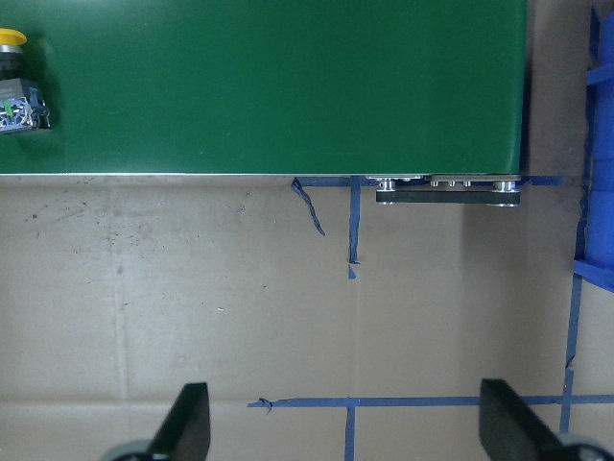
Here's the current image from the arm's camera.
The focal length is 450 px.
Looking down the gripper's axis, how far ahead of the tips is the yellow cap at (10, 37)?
roughly 8.7 in
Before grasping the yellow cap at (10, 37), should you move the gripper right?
no
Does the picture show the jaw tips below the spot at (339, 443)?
no
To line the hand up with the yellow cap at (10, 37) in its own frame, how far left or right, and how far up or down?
left 10.0 in, up 7.5 in
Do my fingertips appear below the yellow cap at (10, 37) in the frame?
yes
